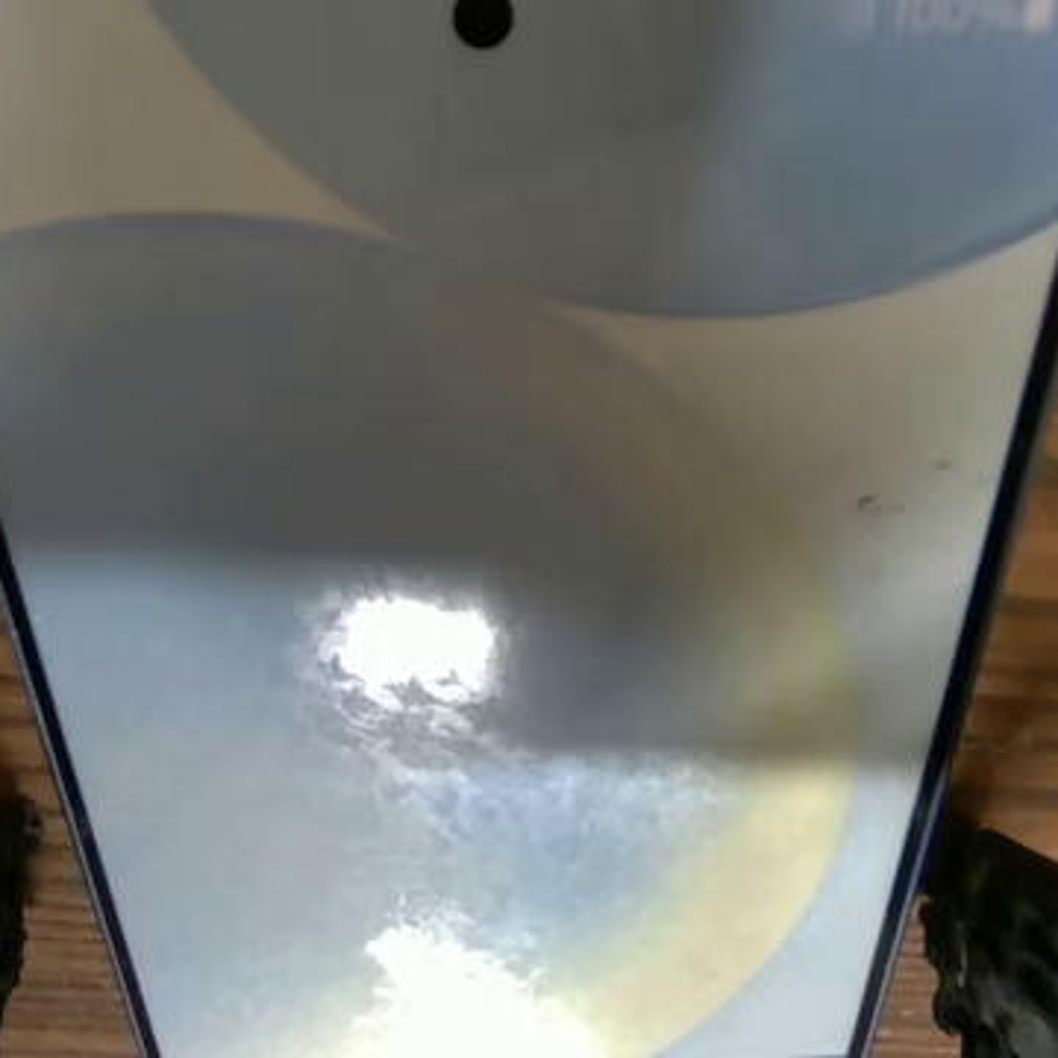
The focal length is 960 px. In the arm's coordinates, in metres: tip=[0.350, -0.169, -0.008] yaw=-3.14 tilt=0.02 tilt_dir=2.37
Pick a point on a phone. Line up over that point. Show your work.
Phone: pixel (498, 321)
Spot straight below the gripper: (474, 869)
Gap right in the picture ≈ 0.000 m
Gap up in the picture ≈ 0.057 m
Picture right, in the arm's axes = (cos(yaw), sin(yaw)) = (cos(-3.14), sin(-3.14)) = (-1.000, -0.002)
Picture up, in the arm's axes = (-sin(yaw), cos(yaw)) = (0.002, -1.000)
Move = gap right · picture right + gap up · picture up = 0.000 · (-1.000, -0.002) + 0.057 · (0.002, -1.000) = (0.000, -0.057) m
Goal = tip + move = (0.350, -0.169) + (0.000, -0.057) = (0.350, -0.226) m
Length of the move = √(0.000² + (-0.057)²) = 0.057 m
Lined up before the move (within 0.02 m)? 0.057 ≥ 0.02, so no
